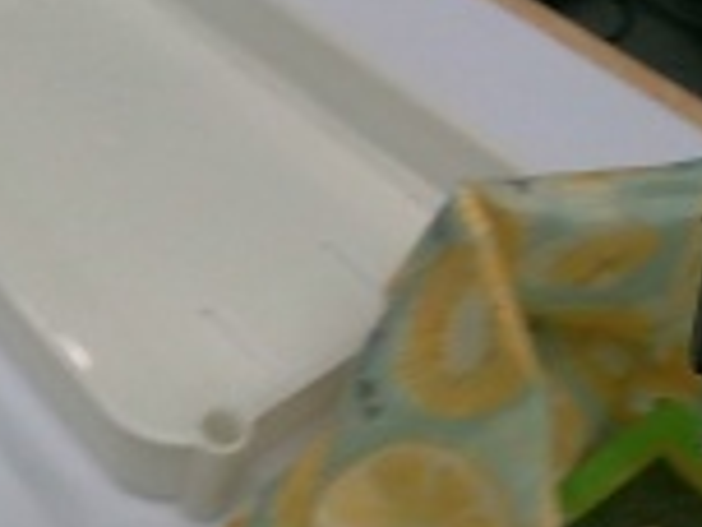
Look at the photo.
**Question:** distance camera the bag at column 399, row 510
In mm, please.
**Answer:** 232

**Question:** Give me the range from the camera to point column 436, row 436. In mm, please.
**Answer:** 236

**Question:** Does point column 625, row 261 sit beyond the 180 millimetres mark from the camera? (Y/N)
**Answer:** Y

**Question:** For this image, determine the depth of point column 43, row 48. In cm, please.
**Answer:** 45

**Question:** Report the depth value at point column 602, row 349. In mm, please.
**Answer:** 344

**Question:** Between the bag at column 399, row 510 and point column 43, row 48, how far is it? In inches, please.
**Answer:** 12

